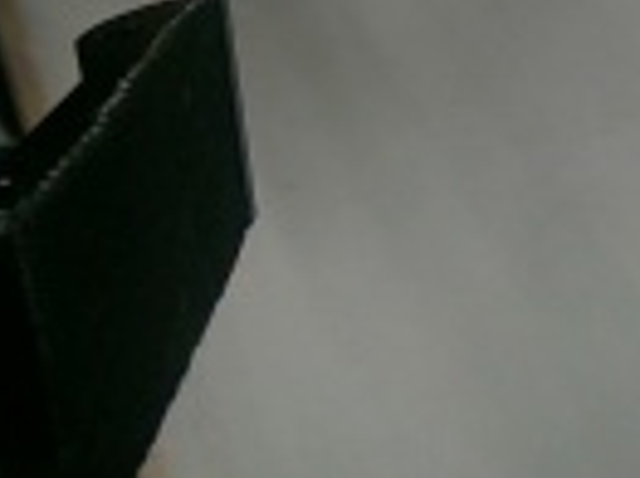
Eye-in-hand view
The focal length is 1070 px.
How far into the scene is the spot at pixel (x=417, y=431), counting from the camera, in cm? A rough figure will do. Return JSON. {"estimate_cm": 20}
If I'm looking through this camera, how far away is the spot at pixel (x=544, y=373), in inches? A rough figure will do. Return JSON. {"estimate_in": 8}
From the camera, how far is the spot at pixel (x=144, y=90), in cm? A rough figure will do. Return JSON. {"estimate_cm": 9}
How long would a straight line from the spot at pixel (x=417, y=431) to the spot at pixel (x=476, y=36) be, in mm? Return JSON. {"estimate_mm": 102}
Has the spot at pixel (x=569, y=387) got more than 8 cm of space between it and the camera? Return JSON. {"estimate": true}
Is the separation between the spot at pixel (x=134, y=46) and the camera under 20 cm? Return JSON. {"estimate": true}
